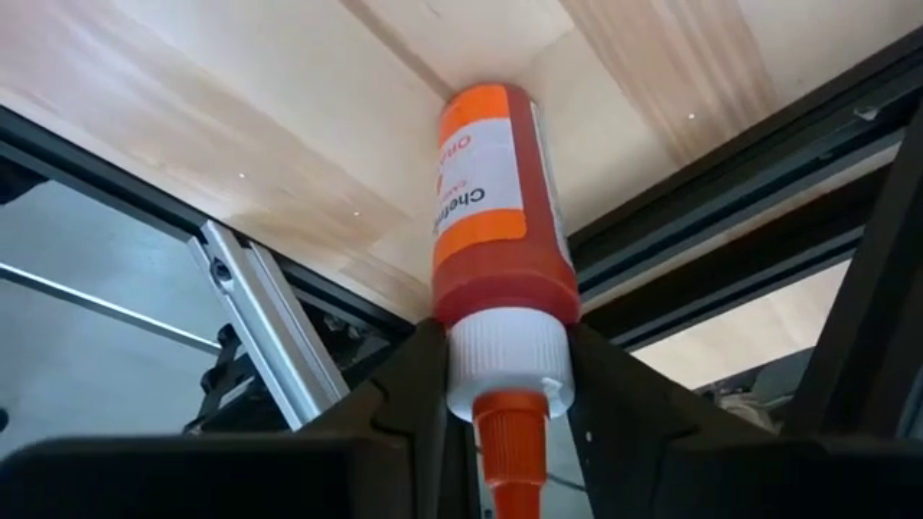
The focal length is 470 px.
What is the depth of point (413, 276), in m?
0.224
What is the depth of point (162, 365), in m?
1.448
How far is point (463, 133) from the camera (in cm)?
13.2
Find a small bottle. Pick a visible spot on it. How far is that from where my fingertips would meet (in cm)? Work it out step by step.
Where the fingertips would meet: pixel (507, 341), depth ≈ 10.9 cm
Small bottle: pixel (505, 280), depth ≈ 9.6 cm
Ahead = object depth − fingertip depth = 9.6 − 10.9 = -1.3 cm
Right of the fingertips ≈ -0.2 cm
Down from the fingertips ≈ -1.5 cm
Distance = √(ahead² + right² + down²) = √((-1.3)² + (-0.2)² + (-1.5)²) = 2.0 cm
